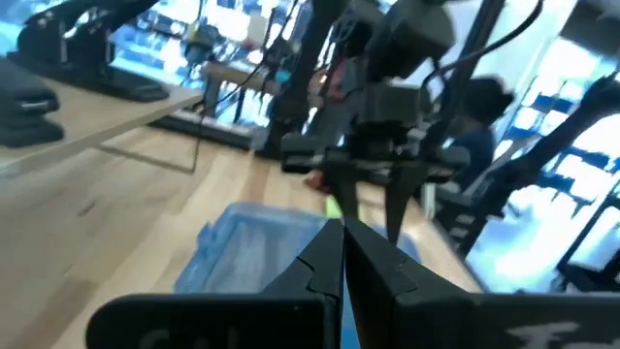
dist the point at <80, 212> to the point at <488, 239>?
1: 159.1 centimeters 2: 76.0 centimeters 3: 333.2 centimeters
3
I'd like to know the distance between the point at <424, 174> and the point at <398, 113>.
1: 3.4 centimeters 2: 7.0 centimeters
2
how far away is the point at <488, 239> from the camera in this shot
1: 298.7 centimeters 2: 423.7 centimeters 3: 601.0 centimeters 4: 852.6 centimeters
1
